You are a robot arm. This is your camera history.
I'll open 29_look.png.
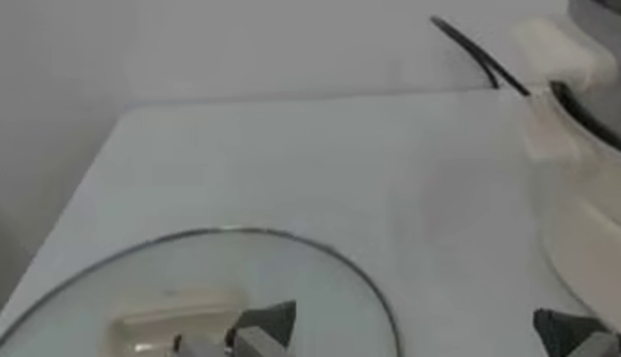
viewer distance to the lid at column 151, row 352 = 38 cm
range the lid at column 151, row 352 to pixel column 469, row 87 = 51 cm
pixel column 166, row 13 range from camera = 67 cm
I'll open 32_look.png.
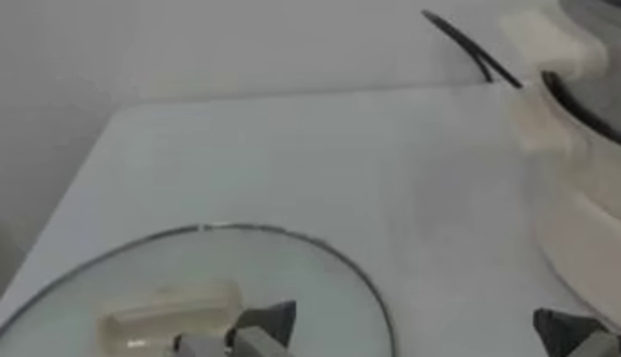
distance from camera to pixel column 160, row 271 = 48 cm
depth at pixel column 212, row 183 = 59 cm
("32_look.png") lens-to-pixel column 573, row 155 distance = 36 cm
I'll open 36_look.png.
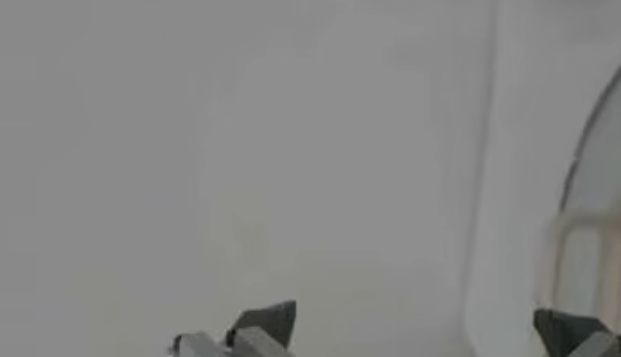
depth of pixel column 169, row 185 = 66 cm
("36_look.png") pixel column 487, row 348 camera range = 55 cm
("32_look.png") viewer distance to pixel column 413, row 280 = 46 cm
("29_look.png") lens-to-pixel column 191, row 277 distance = 48 cm
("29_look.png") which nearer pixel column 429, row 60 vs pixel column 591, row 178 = pixel column 591, row 178
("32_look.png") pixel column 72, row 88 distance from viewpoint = 72 cm
